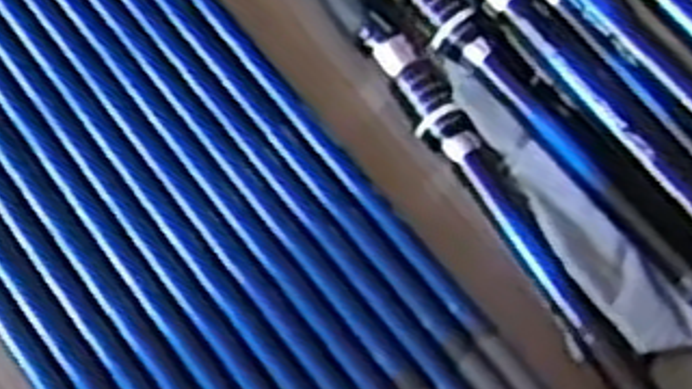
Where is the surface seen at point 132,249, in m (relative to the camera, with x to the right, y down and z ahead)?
(-0.104, 0.027, 0.669)

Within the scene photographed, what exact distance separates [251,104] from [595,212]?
0.591 ft

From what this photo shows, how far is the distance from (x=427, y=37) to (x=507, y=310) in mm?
146

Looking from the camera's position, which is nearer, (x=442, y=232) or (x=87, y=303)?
(x=87, y=303)

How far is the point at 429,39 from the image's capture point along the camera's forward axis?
0.725 m

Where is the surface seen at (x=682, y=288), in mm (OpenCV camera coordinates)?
(156, 44, 669)

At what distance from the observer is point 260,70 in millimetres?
729

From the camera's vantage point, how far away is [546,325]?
688 millimetres

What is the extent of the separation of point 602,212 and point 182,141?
0.210 meters

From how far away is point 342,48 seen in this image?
75.0 cm

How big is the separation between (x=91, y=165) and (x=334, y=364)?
0.156 m

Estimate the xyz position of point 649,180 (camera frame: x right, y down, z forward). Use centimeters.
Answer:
(14.2, -0.7, 67.0)

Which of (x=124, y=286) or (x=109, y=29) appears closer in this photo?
(x=124, y=286)

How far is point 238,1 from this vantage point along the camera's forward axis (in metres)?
0.767

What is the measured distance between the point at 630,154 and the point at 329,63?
172 mm

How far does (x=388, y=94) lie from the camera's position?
0.738 meters

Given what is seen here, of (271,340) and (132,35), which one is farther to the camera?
(132,35)

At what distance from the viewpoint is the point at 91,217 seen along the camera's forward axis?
2.203ft

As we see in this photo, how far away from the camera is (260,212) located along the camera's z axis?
2.267ft

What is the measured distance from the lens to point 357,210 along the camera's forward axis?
700 mm

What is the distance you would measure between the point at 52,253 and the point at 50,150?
0.059 m
